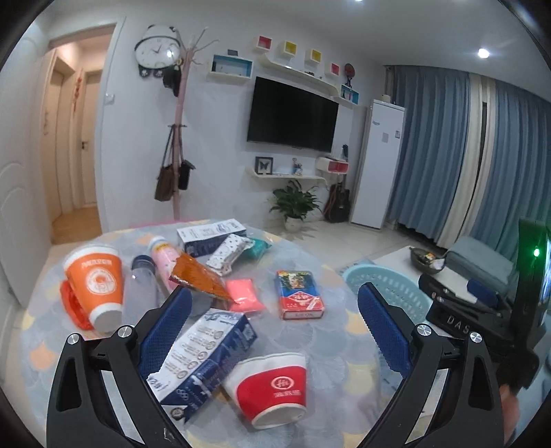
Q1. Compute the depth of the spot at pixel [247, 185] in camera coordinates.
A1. Its depth is about 200.2 cm.

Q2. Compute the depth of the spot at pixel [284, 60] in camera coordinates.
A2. Its depth is about 160.8 cm.

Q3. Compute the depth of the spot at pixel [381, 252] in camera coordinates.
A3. Its depth is about 211.6 cm.

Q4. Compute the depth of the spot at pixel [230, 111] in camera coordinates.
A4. Its depth is about 160.8 cm.

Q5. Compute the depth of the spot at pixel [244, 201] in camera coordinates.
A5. Its depth is about 205.4 cm.

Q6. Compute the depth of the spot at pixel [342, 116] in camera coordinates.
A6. Its depth is about 226.3 cm.

